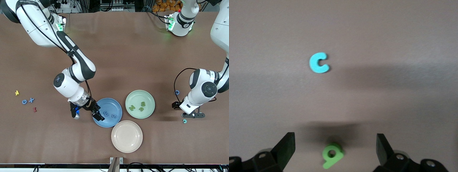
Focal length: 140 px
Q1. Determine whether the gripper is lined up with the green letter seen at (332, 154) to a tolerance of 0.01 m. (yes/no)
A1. No

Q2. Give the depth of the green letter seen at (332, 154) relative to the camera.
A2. About 0.187 m

